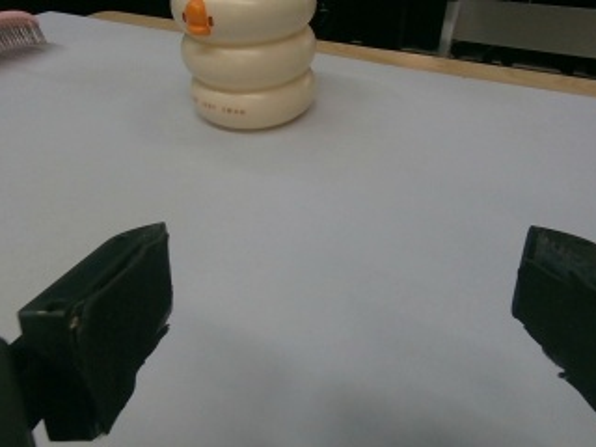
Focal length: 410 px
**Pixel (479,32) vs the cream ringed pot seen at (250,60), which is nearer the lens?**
The cream ringed pot seen at (250,60)

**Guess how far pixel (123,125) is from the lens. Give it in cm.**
32.8 cm

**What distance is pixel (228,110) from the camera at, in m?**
0.298 m

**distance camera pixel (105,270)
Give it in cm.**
6.9 cm

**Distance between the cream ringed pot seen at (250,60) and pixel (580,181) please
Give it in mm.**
228 mm

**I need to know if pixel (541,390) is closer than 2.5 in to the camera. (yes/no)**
No

